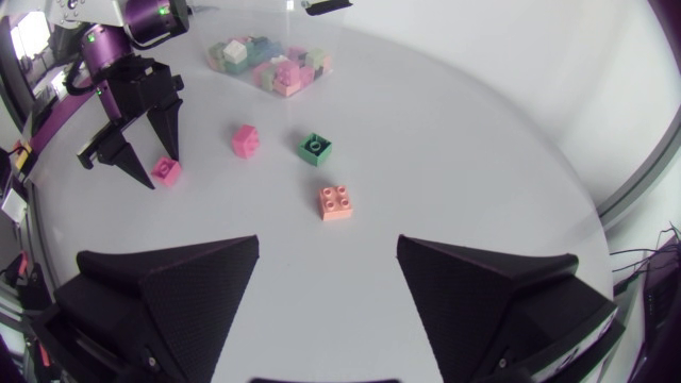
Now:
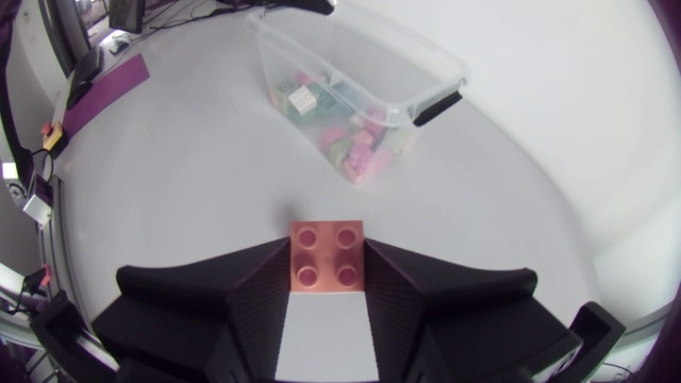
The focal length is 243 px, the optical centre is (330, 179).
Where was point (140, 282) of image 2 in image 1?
on the gripper
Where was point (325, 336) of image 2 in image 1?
[284, 218]
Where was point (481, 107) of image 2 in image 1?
[398, 42]
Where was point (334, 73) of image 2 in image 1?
[249, 0]
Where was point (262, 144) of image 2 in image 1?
[207, 94]
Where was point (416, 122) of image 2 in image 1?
[310, 11]
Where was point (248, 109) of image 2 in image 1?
[193, 78]
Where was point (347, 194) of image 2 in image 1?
[283, 107]
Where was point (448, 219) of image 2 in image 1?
[380, 110]
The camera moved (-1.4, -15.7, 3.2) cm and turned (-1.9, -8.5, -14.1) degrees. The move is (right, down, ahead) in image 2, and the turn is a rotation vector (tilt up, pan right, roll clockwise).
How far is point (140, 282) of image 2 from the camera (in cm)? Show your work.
Match in image 1: it moves with the camera, so can't triangulate
Estimated depth ≈ 3.7 cm
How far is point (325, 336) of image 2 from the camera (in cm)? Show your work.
Match in image 1: (284, 218)
Lens distortion: too large to triangulate
Estimated depth ≈ 23.8 cm
